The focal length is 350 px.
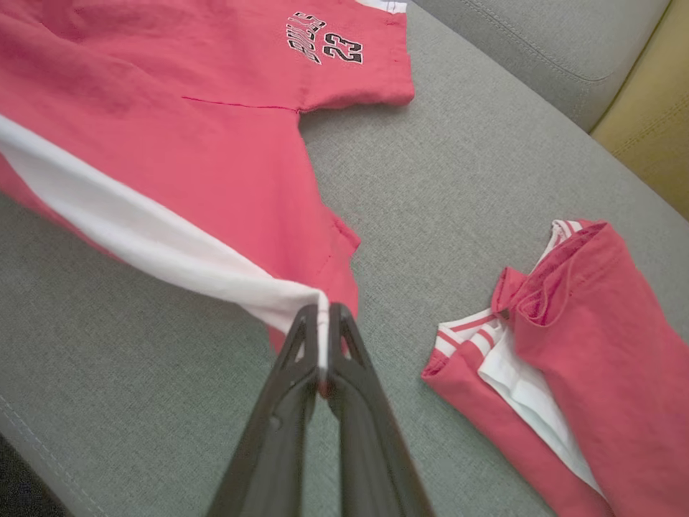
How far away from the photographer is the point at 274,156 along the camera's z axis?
0.214 meters

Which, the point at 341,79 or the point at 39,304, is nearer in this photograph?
the point at 39,304

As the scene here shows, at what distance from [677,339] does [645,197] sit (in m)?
0.195

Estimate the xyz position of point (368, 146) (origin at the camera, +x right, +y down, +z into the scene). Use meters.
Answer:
(0.017, -0.079, 0.260)

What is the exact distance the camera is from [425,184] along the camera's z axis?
10.24 inches

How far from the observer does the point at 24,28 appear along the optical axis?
19.0 centimetres

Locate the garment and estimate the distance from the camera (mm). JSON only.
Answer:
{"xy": [146, 144], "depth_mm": 201}

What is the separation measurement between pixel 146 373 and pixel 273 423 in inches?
6.02

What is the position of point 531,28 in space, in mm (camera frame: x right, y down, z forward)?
(234, -288, 474)

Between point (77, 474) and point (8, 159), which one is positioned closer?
point (8, 159)

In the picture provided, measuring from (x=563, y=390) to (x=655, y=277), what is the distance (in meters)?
0.173

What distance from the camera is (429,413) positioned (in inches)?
7.89

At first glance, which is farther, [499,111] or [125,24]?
[499,111]

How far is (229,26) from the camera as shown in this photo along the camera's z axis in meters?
0.262

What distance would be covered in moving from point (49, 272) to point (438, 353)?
0.229 m

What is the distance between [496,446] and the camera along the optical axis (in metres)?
0.196

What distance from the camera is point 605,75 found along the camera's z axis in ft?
1.613

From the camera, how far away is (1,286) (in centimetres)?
18.1
